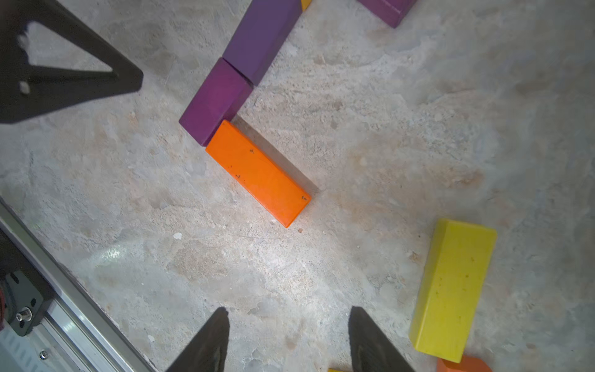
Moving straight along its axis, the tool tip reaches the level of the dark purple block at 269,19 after 12.7 centimetres.
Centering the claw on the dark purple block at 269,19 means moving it 1.5 centimetres left and 12.8 centimetres up.
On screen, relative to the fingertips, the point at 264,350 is lower.
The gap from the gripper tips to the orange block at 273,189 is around 8.8 centimetres.
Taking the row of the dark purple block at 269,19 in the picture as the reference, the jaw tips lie below it.
